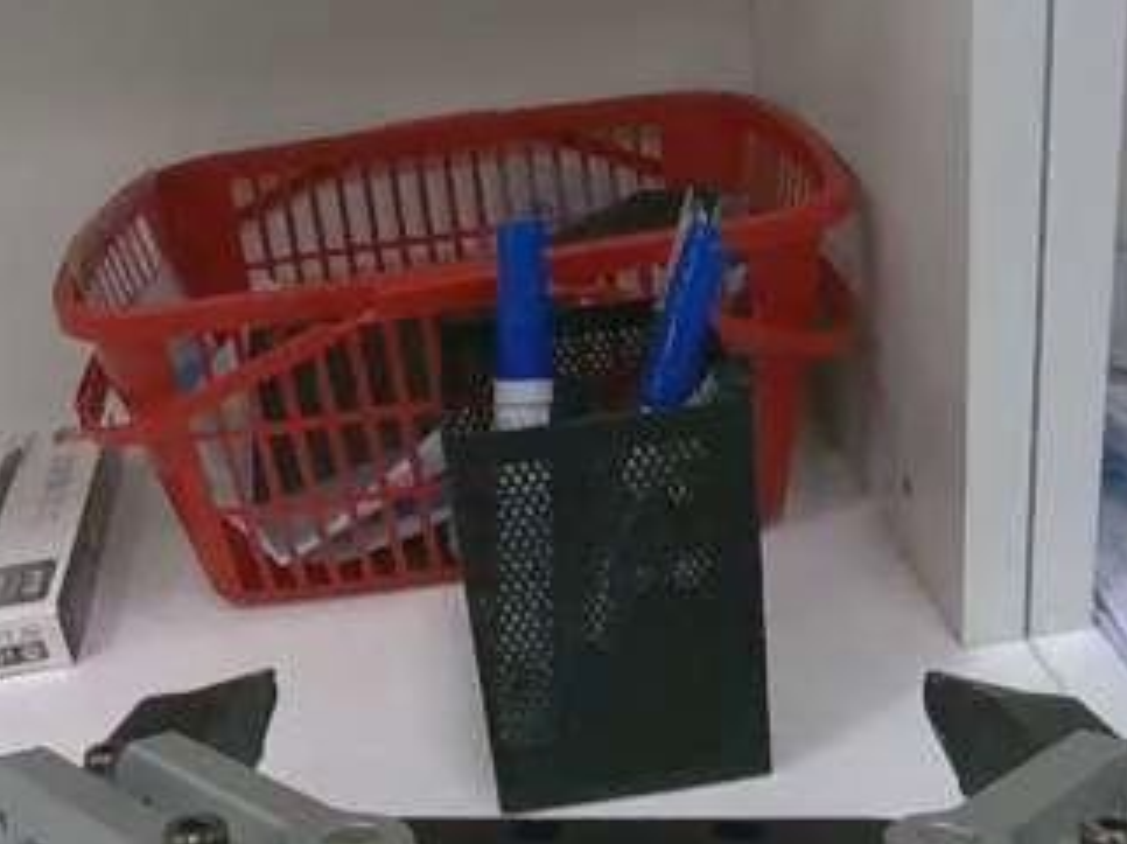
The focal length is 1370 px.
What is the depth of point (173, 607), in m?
0.464
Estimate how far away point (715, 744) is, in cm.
35.0
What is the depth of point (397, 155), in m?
0.549
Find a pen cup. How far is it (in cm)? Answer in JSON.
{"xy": [610, 530], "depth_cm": 32.1}
